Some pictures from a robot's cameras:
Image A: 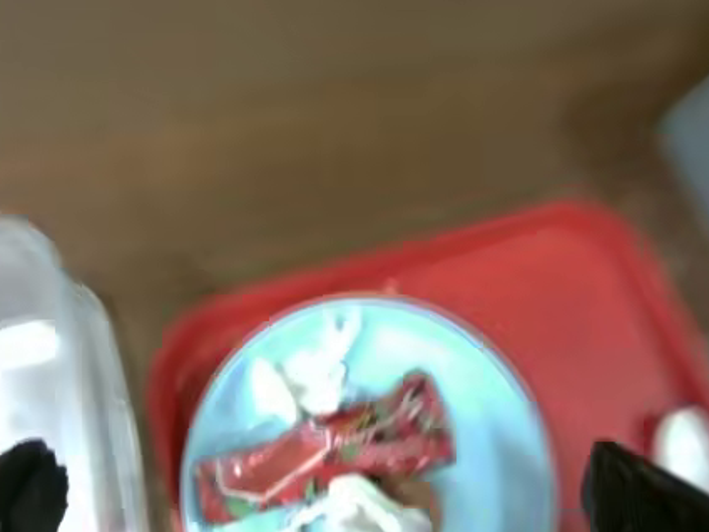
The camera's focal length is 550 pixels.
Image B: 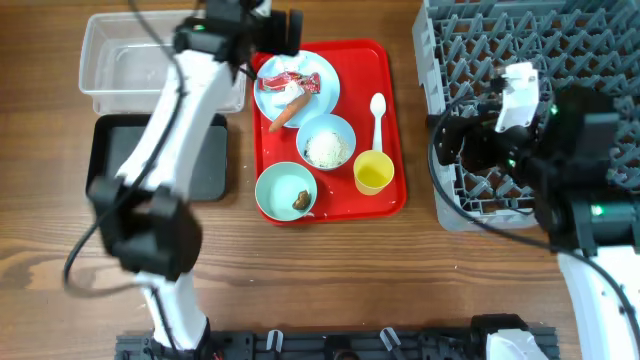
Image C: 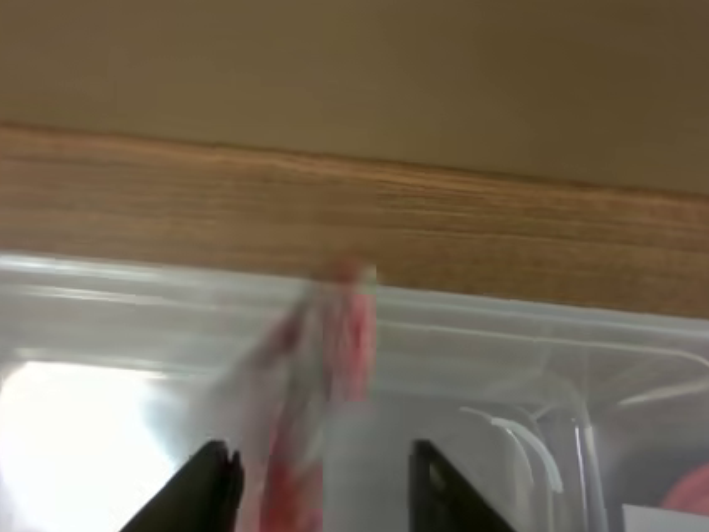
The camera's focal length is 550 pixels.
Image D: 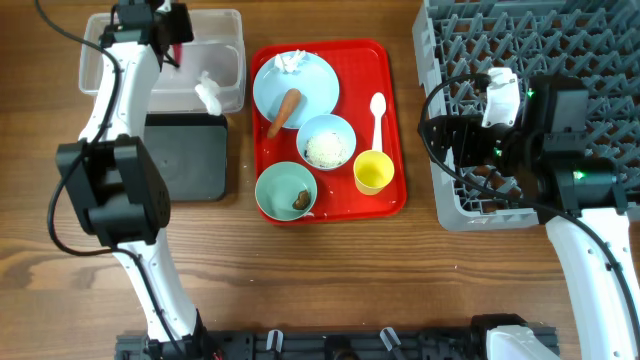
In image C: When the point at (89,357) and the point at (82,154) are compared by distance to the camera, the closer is the point at (89,357).
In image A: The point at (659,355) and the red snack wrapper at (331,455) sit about 8.1 inches from each other.
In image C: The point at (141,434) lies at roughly 8.7 inches from the camera.
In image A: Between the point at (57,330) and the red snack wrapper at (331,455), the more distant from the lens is the red snack wrapper at (331,455).
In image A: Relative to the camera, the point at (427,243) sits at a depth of 12.9 inches.
